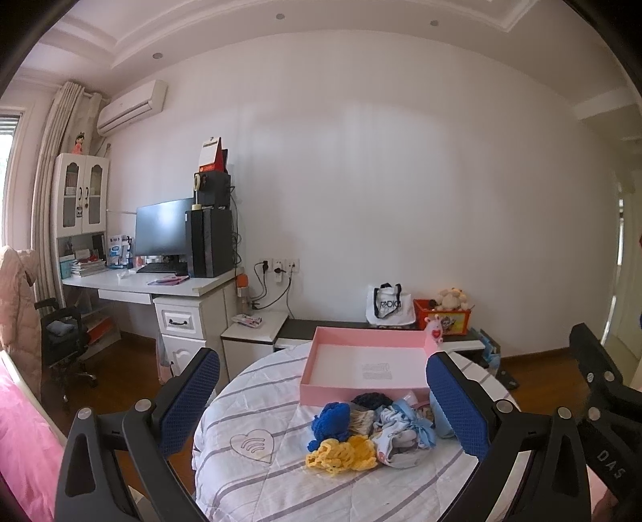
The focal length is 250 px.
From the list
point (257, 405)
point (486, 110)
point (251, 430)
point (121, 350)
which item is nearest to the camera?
point (251, 430)

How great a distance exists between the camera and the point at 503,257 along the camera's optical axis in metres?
1.645

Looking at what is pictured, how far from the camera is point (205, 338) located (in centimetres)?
123.4

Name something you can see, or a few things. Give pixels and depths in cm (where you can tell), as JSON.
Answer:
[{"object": "empty pink box", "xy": [369, 370], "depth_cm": 49.6}, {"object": "pink bed", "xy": [20, 442]}, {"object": "white desk", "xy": [161, 284], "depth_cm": 120.5}, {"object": "low bench", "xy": [304, 328], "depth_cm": 153.3}, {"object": "striped white quilt", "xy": [249, 474], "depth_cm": 24.2}, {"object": "blue bow", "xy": [423, 428], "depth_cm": 26.6}]

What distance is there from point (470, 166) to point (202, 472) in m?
2.152

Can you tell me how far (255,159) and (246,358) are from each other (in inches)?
53.53

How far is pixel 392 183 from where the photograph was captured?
5.209ft

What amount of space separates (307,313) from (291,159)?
3.634ft

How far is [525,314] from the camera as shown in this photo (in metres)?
1.733

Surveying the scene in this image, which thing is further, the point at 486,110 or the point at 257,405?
the point at 486,110

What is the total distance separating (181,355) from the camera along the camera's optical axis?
50.40 inches

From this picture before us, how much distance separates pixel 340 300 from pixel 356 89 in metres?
1.600

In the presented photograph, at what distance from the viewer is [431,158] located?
1534 millimetres

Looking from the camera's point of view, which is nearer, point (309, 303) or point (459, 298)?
point (459, 298)

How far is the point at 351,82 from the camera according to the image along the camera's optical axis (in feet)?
4.710

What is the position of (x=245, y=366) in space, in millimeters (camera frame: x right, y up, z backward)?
(-493, -528, -1447)

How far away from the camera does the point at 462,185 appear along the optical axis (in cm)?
155.9

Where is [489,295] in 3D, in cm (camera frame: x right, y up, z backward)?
(133.9, -10.6, -171.3)
